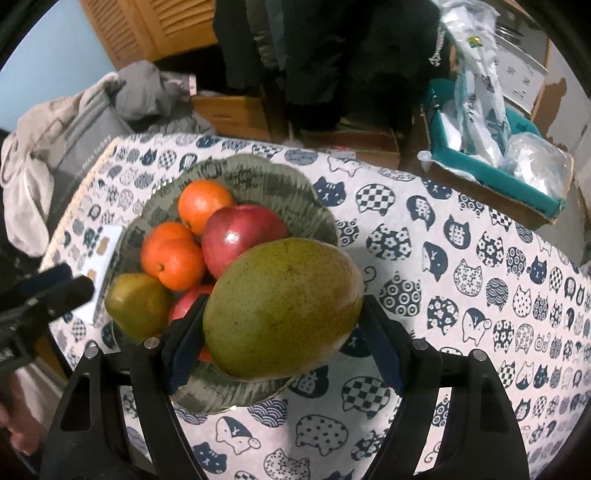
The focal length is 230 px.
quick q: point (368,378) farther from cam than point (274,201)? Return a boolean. false
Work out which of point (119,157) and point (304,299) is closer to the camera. Going with point (304,299).
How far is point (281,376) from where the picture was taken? 0.086 m from the camera.
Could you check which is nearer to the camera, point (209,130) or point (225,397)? It looks like point (225,397) is nearer.
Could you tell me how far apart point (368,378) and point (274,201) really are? About 0.196 m.
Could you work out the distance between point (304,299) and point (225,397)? Close to 0.162 m.
